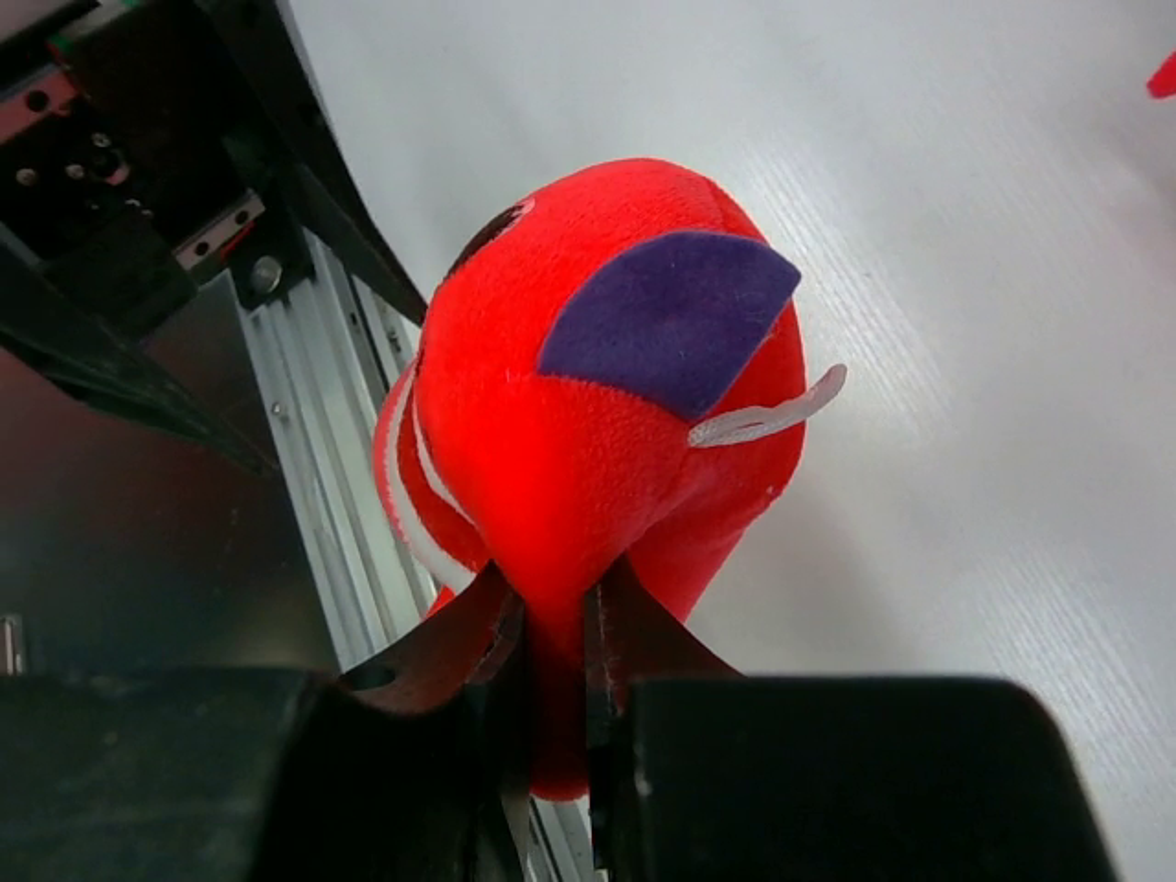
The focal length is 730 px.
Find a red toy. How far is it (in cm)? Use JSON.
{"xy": [601, 403], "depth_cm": 11.6}
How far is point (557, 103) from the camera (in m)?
0.47
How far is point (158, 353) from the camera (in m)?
0.60
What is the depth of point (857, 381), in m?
0.38
